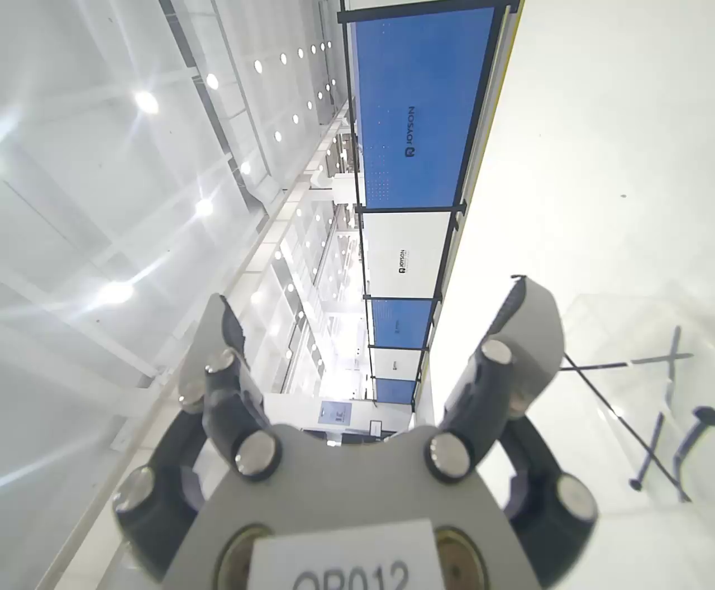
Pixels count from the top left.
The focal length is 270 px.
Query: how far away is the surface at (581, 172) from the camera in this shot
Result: About 0.198 m from the camera.
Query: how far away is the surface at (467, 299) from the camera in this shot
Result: About 0.490 m from the camera.
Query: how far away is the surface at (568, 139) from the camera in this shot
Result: About 0.212 m from the camera.
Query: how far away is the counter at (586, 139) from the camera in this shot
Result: About 0.194 m from the camera.
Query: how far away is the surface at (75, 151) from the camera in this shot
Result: About 3.575 m from the camera.
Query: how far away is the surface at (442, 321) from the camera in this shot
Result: About 0.732 m from the camera.
